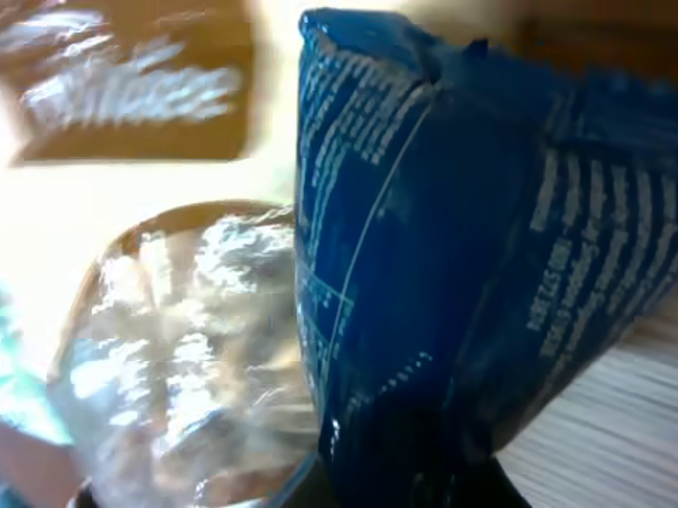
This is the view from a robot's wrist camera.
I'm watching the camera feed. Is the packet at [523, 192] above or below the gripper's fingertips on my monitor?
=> Above
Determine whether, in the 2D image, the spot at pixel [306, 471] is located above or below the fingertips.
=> Below
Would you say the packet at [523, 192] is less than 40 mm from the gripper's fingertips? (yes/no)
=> No
